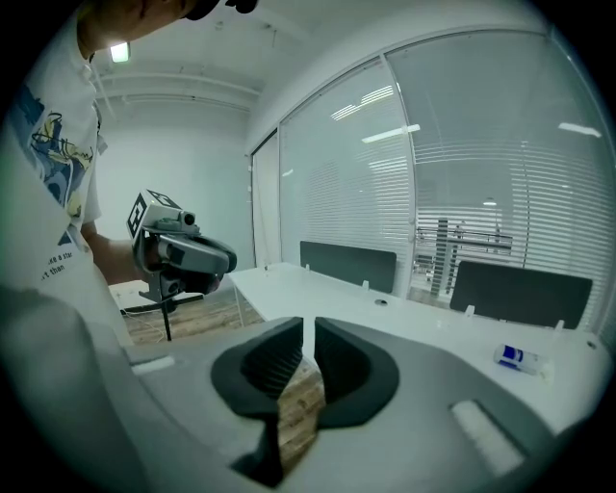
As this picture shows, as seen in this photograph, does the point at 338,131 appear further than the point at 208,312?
No

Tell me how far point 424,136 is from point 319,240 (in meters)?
0.60

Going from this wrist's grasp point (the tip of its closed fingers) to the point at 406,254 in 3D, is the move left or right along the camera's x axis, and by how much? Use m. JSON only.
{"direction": "right", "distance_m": 0.331}

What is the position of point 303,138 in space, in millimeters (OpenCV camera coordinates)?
(-30, -572, 680)

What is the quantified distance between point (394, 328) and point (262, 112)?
1.82 meters

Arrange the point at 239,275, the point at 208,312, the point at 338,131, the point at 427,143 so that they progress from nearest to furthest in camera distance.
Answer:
the point at 427,143
the point at 338,131
the point at 239,275
the point at 208,312

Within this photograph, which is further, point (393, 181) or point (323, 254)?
point (323, 254)

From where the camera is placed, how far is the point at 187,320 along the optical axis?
4.517ft

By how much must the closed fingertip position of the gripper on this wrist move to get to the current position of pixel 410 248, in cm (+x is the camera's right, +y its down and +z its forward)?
(33.7, -3.8, 31.2)

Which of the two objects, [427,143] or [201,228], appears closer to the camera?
[427,143]

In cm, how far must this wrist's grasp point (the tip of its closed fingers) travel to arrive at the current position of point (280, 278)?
78.1

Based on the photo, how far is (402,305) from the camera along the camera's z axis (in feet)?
1.52

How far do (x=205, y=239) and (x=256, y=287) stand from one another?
25.60 inches

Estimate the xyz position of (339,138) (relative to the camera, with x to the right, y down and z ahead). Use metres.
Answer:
(0.125, -0.443, 0.521)

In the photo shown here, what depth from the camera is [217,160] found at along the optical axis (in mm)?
1901

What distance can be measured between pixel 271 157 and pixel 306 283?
1.17 m

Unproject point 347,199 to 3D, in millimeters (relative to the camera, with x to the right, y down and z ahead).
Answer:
(154, -178, 555)

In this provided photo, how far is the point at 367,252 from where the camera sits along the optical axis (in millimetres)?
538

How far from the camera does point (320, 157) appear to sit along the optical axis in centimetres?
61.9

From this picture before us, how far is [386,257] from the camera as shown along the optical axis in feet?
1.60

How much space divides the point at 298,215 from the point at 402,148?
581 mm

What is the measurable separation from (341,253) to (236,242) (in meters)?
1.55

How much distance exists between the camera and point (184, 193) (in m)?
1.71

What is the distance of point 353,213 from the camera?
549 mm

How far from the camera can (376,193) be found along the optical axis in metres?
0.47

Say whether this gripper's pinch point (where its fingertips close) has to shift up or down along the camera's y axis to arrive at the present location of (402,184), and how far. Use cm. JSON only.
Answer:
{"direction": "up", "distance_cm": 24.7}

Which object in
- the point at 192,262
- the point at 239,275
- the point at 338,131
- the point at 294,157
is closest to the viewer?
the point at 192,262
